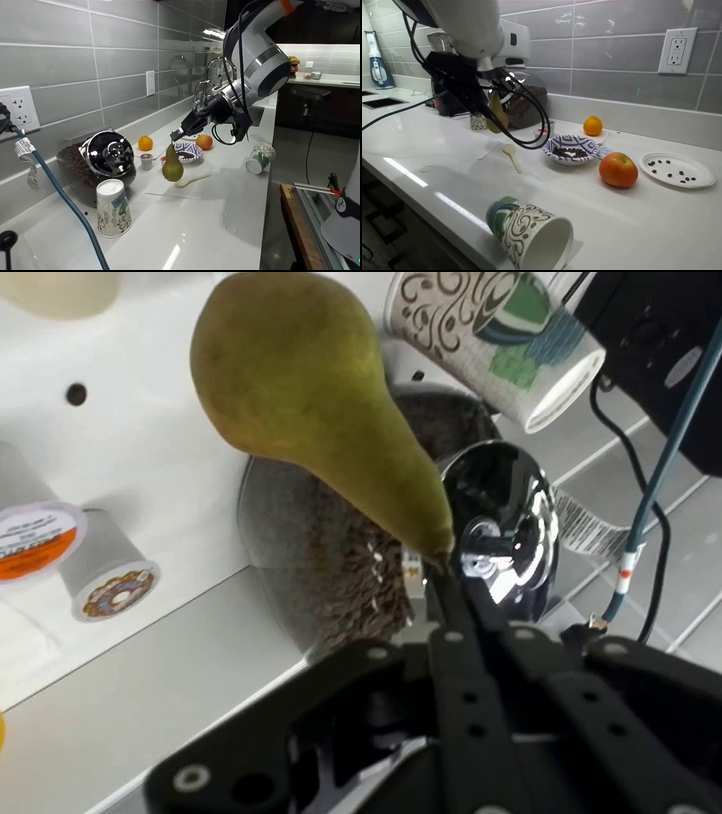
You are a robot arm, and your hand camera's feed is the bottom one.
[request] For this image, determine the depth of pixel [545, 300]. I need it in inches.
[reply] 12.1 inches, roughly.
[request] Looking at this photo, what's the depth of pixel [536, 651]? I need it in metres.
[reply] Looks like 0.119 metres.
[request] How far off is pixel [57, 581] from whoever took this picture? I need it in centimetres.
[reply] Looks like 33.4 centimetres.
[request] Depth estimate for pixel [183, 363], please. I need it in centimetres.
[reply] Its depth is about 26.9 centimetres.
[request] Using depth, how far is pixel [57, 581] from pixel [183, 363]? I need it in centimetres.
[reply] Around 16.1 centimetres.
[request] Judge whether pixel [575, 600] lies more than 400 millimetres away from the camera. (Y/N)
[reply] Y.
